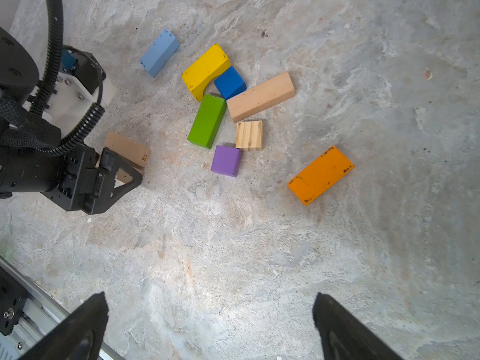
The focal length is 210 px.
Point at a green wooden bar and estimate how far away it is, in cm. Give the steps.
Position in the image: (207, 121)
Opposite edges: (198, 145), (217, 96)
Size in the image = √((217 − 198)² + (145 − 96)²) = 53 px
Real size ≈ 6.2 cm
Distance from the camera = focal length × real size ÷ size in the image = 210 × 6.2 ÷ 53 = 24.6 cm
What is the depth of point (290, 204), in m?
0.235
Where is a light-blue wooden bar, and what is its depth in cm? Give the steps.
Position in the image: (159, 52)
Opposite edges: (145, 70), (173, 35)
Size in the image = √((173 − 145)² + (70 − 35)²) = 45 px
Real size ≈ 6.1 cm
Distance from the camera = focal length × real size ÷ size in the image = 210 × 6.1 ÷ 45 = 28.5 cm
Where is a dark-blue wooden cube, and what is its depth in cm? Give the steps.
Position in the image: (230, 81)
Opposite edges: (222, 73), (237, 94)
Size in the image = √((237 − 222)² + (94 − 73)²) = 26 px
Real size ≈ 3.3 cm
Distance from the camera = focal length × real size ÷ size in the image = 210 × 3.3 ÷ 26 = 26.7 cm
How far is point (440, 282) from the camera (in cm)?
18.5
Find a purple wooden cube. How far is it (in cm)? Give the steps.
Position in the image: (226, 161)
Opposite edges: (213, 157), (239, 163)
Size in the image = √((239 − 213)² + (163 − 157)²) = 27 px
Real size ≈ 3.2 cm
Distance from the camera = focal length × real size ÷ size in the image = 210 × 3.2 ÷ 27 = 24.9 cm
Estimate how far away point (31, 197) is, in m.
0.385
